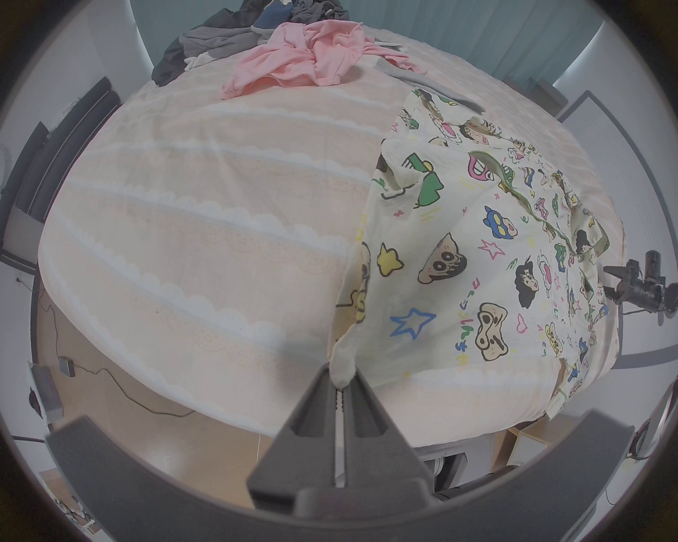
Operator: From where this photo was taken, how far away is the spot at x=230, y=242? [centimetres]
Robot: Around 13.1 centimetres.
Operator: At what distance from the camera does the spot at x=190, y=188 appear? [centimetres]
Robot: Looks like 13.7 centimetres.
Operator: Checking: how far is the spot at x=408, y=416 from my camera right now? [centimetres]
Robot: It's 11.4 centimetres away.
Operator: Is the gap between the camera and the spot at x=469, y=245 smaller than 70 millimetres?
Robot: No
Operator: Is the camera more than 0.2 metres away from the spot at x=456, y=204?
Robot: No
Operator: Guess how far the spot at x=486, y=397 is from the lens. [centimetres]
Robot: 12.1 centimetres or so.
